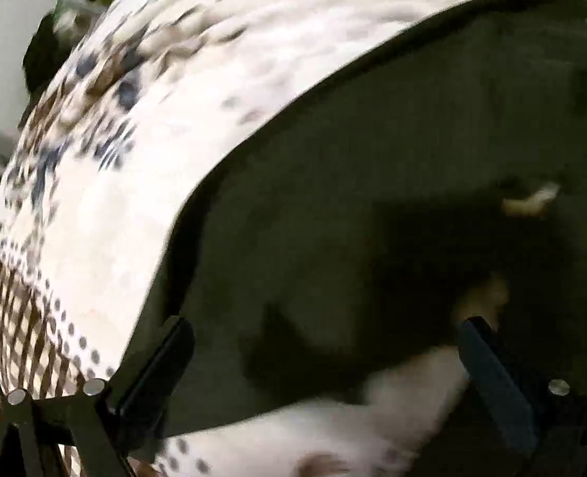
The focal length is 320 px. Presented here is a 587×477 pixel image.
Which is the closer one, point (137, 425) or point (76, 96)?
point (137, 425)

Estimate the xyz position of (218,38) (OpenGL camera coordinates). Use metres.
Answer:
(-0.078, 0.192, -0.263)

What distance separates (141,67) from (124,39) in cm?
12.8

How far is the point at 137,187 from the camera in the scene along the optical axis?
9.22 inches

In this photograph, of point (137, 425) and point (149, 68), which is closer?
point (137, 425)

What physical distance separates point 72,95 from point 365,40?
1.338ft

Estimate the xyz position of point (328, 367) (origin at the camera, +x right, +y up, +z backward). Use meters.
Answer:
(0.016, -0.063, -0.146)

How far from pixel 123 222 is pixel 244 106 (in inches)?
5.13

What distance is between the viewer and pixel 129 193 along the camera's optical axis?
236 mm

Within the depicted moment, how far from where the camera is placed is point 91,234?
0.24 m

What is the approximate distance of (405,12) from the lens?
0.679ft

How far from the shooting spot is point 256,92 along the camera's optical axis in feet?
0.73

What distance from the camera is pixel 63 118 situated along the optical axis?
333mm

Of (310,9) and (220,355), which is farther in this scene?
(310,9)

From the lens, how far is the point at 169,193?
0.721 feet

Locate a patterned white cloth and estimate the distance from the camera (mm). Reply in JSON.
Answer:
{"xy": [269, 42], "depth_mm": 238}

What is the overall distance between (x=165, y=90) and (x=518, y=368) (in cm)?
32.1

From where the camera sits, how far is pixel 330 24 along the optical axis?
22.4cm
